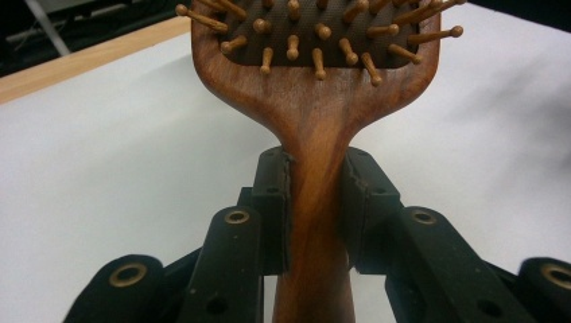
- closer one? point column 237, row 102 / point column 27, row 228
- Closer: point column 237, row 102
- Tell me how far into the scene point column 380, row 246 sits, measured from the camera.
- The camera is 7.4 centimeters from point column 380, row 246.
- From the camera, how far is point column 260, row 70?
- Roughly 8.3 centimeters.
